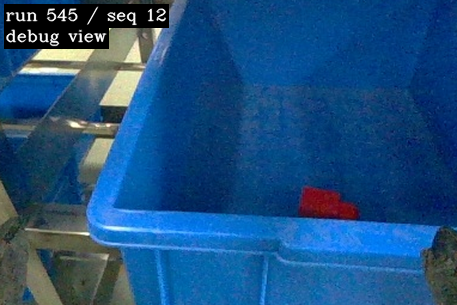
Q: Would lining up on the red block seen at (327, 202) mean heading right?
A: Yes.
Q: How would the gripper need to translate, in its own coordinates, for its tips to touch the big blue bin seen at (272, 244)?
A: 3.7 centimetres right, 12.1 centimetres down, 12.3 centimetres forward.
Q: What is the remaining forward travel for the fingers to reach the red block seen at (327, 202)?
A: 29.3 centimetres.
